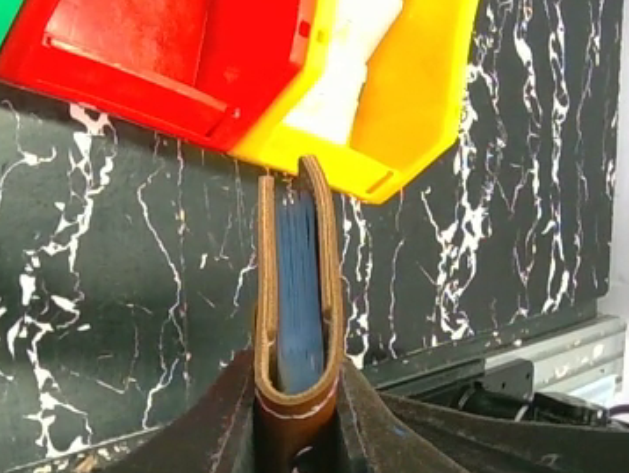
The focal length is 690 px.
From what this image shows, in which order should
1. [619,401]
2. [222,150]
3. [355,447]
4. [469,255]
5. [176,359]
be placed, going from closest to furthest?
[355,447] → [222,150] → [176,359] → [469,255] → [619,401]

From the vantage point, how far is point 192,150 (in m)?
0.382

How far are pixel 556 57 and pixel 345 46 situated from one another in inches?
10.98

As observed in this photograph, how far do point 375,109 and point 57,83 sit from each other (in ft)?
0.693

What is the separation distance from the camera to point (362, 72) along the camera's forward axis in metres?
0.450

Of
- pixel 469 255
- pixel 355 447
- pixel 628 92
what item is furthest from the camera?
pixel 628 92

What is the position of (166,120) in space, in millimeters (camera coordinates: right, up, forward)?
(-71, 55, 332)

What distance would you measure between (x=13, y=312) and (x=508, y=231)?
16.39 inches

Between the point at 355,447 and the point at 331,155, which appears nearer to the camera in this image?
the point at 355,447

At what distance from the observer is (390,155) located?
1.408ft

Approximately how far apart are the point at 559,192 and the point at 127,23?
1.460 ft

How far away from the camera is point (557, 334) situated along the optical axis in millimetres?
673

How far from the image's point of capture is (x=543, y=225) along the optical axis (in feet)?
2.081

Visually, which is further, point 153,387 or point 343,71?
point 343,71

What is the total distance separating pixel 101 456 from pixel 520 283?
0.403 m

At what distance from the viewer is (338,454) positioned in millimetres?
106

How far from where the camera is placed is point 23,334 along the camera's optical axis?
325 millimetres

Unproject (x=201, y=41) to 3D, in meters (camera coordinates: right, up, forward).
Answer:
(-0.061, 0.104, 0.378)

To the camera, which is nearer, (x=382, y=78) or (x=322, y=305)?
(x=322, y=305)

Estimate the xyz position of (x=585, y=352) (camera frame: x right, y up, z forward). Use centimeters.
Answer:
(28.4, -12.2, 71.4)

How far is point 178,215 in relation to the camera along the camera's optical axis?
1.242ft

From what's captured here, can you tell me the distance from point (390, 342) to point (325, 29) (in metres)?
0.251

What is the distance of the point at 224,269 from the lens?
1.316ft
